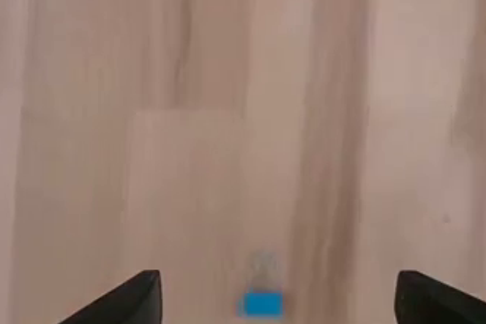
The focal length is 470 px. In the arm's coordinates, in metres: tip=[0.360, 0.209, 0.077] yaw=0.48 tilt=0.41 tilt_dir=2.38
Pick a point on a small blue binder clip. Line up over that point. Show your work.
Small blue binder clip: pixel (261, 302)
Spot straight below the gripper: (286, 257)
Error right in the image ≈ -0.010 m
Error up in the image ≈ -0.019 m
Image right, in the arm's axes = (cos(yaw), sin(yaw)) = (cos(0.48), sin(0.48)) = (0.887, 0.462)
Image up, in the arm's axes = (-sin(yaw), cos(yaw)) = (-0.462, 0.887)
Move = error right × image right + error up × image up = -0.010 × (0.887, 0.462) + (-0.019) × (-0.462, 0.887) = (0.000, -0.021) m
New position = tip + move = (0.360, 0.209) + (0.000, -0.021) = (0.360, 0.188) m
Distance to move = √(0.000² + (-0.021)²) = 0.021 m
Lined up to begin with (within 0.02 m)? 0.021 ≥ 0.02, so no
